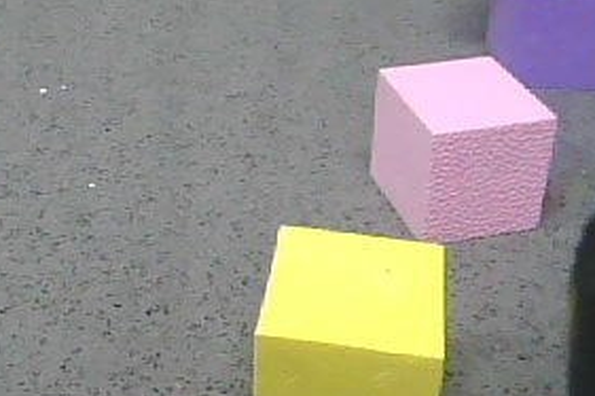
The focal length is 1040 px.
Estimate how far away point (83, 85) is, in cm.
60.4
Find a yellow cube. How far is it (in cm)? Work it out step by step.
Location: (350, 339)
Endpoints: (255, 343), (444, 372)
Apparent size = sqrt((444 - 255)**2 + (372 - 343)**2) = 191 px
True size ~ 5.9 cm
Depth = focal length * true size / apparent size = 1040 * 5.9 / 191 = 32.1 cm
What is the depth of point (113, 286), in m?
0.445
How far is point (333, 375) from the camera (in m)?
0.333
